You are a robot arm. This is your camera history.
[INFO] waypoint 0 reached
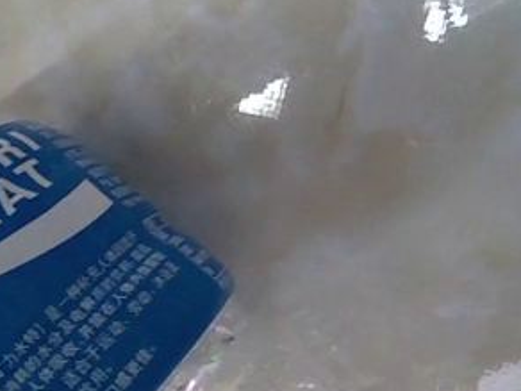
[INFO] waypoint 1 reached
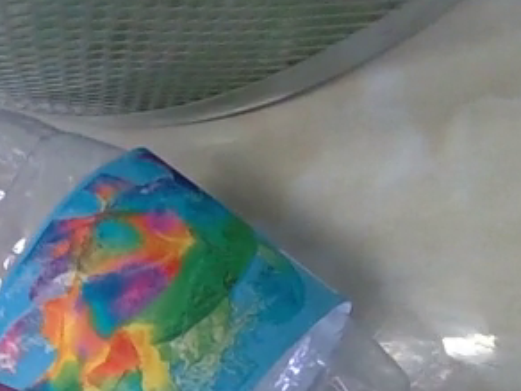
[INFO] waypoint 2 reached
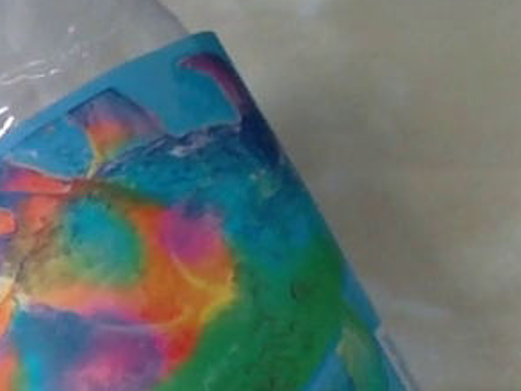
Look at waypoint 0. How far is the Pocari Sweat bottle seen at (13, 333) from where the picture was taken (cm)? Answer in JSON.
{"estimate_cm": 9.0}
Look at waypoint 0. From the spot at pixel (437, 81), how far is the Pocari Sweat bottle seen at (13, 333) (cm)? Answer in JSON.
{"estimate_cm": 8.7}
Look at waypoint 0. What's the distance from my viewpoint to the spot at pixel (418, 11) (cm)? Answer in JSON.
{"estimate_cm": 13.3}
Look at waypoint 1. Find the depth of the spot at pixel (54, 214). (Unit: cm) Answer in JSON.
{"estimate_cm": 11.6}
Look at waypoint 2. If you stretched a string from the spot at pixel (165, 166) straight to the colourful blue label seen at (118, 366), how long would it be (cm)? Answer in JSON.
{"estimate_cm": 2.0}
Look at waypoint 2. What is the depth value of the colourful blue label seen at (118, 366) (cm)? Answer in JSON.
{"estimate_cm": 6.4}
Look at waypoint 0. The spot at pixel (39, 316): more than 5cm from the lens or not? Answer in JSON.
{"estimate": true}
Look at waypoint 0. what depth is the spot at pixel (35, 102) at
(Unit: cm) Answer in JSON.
{"estimate_cm": 14.2}
